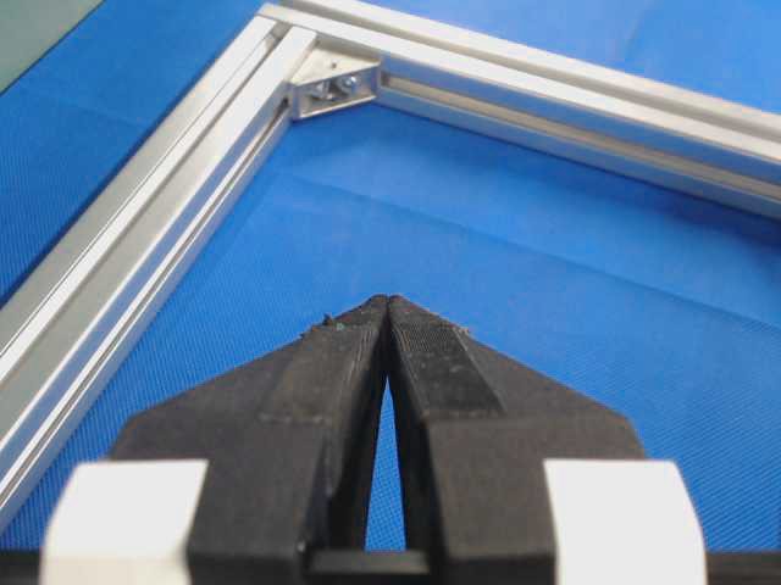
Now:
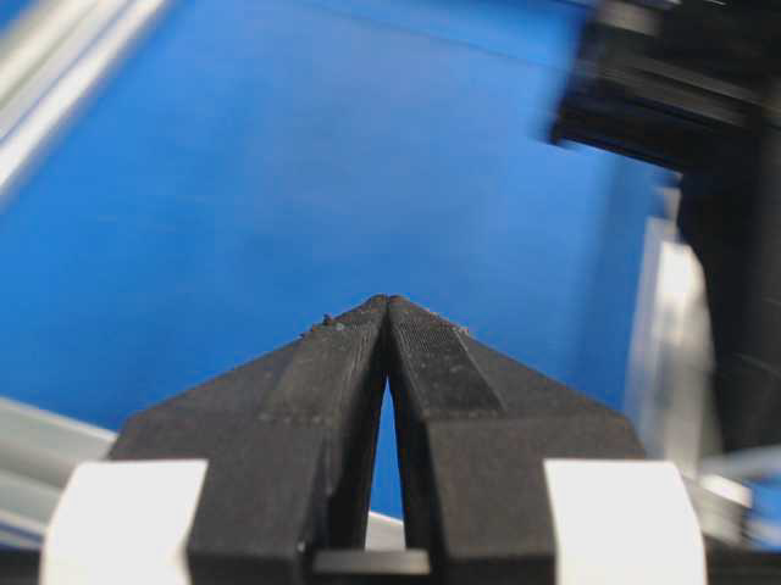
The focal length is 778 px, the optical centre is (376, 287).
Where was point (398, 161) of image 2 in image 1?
hidden
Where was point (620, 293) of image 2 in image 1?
out of view
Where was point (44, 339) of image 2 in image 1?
out of view
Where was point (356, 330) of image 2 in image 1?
on the gripper
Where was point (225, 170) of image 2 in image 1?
hidden
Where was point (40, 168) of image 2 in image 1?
[66, 459]
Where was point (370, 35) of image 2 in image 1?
[487, 254]
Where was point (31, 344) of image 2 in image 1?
out of view
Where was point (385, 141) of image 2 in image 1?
hidden
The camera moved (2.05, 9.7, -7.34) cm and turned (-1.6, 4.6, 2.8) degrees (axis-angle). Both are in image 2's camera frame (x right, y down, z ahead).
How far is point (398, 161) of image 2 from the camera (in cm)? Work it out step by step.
Match in image 1: hidden, so can't triangulate
Depth by eye: about 32.0 cm
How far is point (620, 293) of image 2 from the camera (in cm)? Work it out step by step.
Match in image 1: out of view, so can't triangulate
Depth by eye: about 28.9 cm
